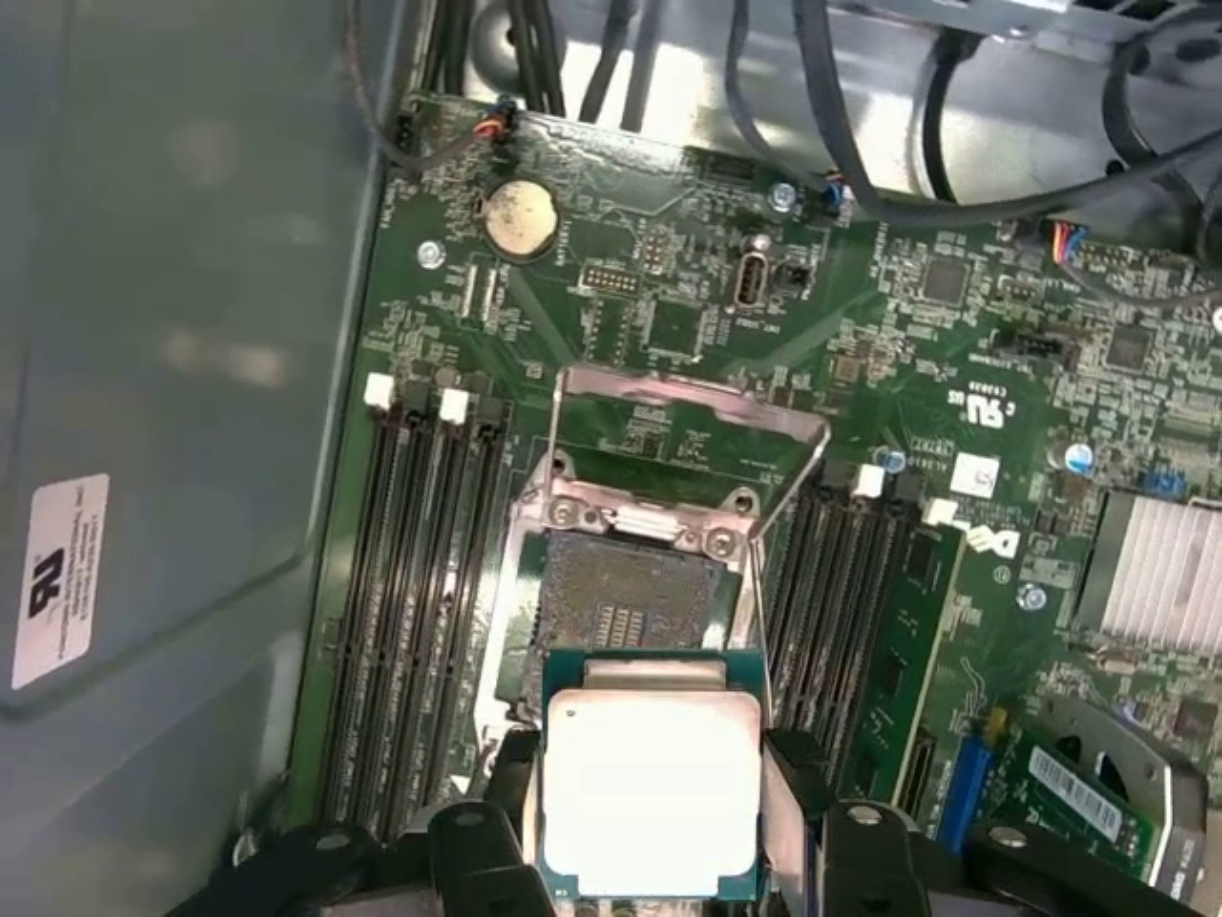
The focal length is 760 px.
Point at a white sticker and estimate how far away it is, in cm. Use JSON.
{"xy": [56, 575], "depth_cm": 11.2}
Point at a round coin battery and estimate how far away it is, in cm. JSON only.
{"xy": [516, 220], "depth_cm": 21.0}
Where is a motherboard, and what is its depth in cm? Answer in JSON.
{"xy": [900, 344], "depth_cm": 22.1}
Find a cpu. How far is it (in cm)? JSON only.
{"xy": [650, 786], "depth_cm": 15.0}
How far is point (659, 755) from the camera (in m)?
0.149
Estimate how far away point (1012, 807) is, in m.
0.209
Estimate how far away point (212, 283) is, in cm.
13.7
